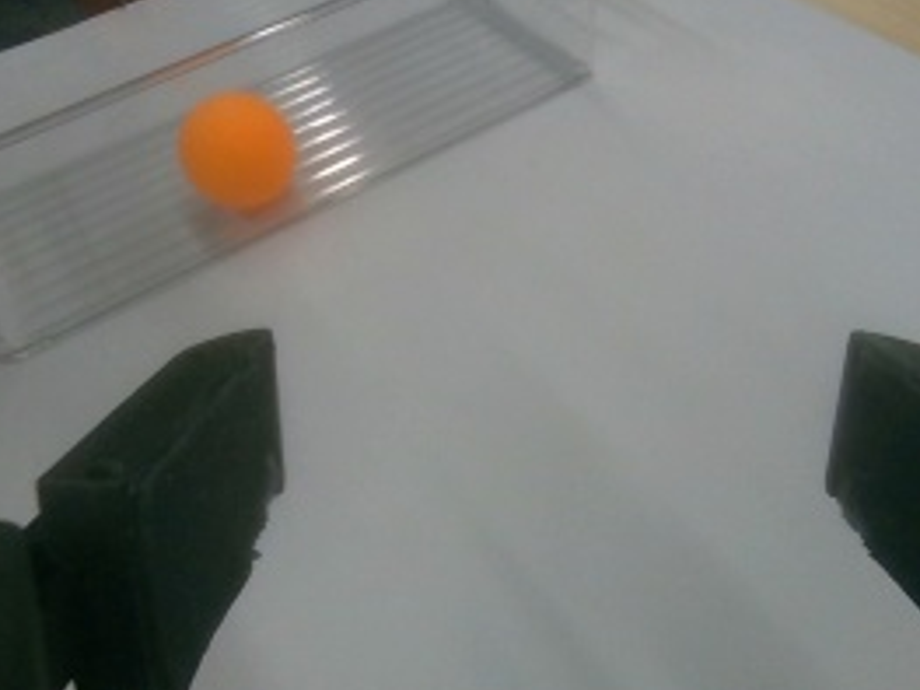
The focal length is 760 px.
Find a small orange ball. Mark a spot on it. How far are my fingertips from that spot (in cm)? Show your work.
Where the fingertips would meet: at (548, 366), depth ≈ 11.2 cm
Small orange ball: at (236, 145), depth ≈ 24.9 cm
Ahead = object depth − fingertip depth = 24.9 − 11.2 = 13.7 cm
Right of the fingertips ≈ -9.2 cm
Down from the fingertips ≈ -6.4 cm
Total distance = √(ahead² + right² + down²) = √(13.7² + (-9.2)² + (-6.4)²) = 17.7 cm
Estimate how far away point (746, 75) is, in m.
0.32
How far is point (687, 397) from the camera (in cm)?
22.4
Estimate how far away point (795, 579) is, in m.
0.19
